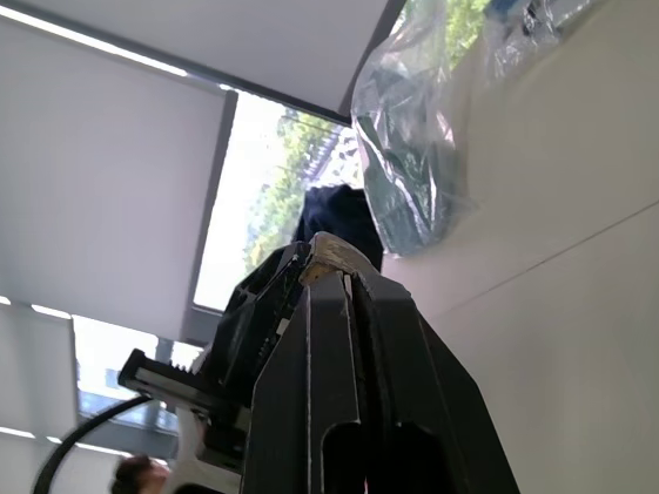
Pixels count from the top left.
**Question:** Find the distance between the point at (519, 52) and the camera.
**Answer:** 44.5 cm

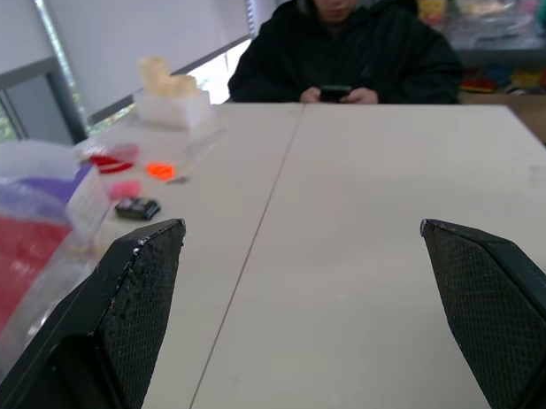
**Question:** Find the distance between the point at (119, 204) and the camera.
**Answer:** 41.9 cm

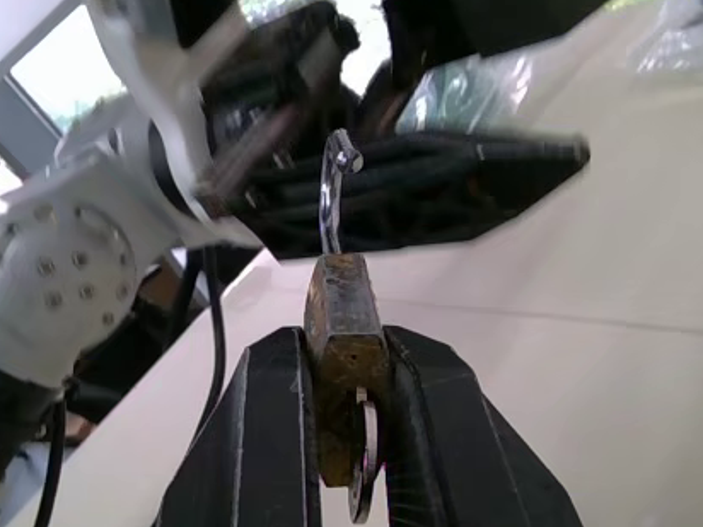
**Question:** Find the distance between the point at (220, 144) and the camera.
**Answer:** 17.1 cm

